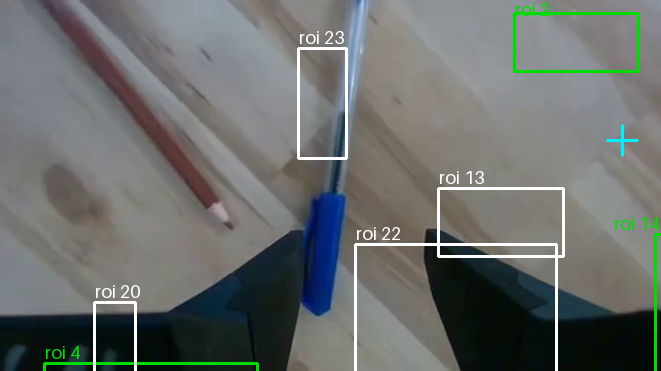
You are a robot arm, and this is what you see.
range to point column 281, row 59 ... 13.6 cm
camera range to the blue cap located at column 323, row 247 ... 13.5 cm
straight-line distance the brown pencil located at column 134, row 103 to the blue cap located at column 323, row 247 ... 10.0 cm
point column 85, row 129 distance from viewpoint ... 14.2 cm
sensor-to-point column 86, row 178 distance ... 14.4 cm
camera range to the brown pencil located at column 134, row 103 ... 14.0 cm
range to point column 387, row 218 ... 13.9 cm
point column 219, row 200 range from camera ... 14.2 cm
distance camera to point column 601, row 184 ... 13.5 cm
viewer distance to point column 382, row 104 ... 13.6 cm
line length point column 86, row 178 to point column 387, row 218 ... 13.1 cm
